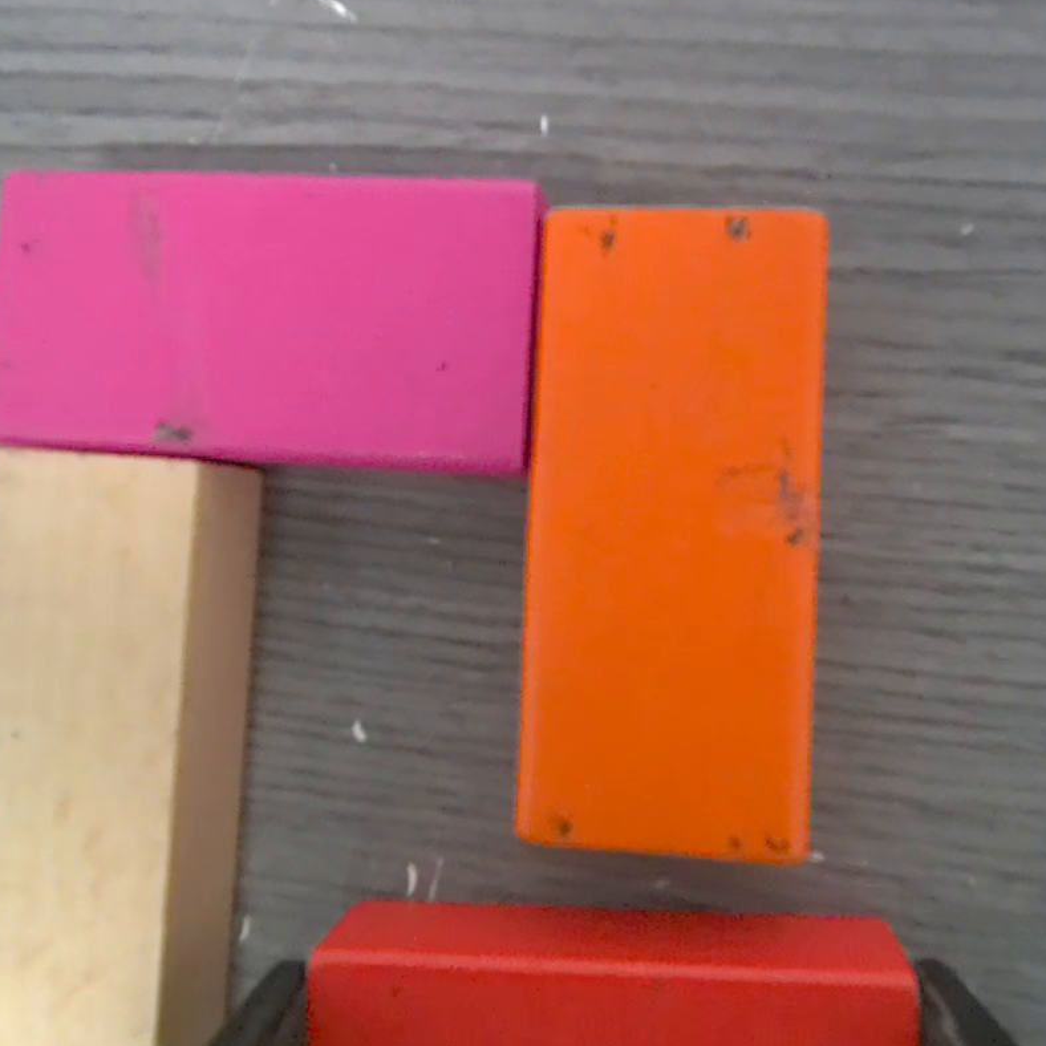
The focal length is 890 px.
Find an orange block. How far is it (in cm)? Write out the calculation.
Location: (682, 312)
Opposite edges: (529, 528), (816, 537)
Size in the image = sqrt((816 - 529)^2 + (537 - 528)^2) = 287 px
Real size ≈ 2.8 cm
Distance = focal length * real size / size in the image = 890 * 2.8 / 287 = 8.7 cm
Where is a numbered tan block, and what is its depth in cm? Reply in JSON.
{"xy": [116, 550], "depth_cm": 9.3}
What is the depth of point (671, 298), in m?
0.088
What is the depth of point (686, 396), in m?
0.087
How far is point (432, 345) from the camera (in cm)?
9.0
